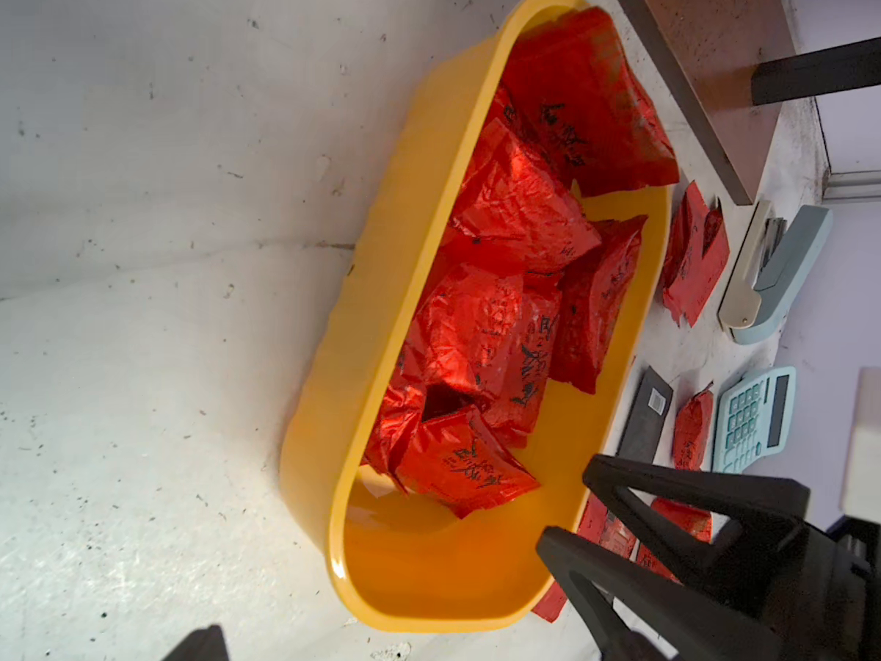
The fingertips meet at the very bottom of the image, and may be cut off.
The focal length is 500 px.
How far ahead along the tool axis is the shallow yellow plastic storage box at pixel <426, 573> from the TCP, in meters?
Approx. 0.11 m.
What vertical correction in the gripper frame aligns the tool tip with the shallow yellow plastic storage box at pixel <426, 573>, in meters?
Down by 0.10 m.
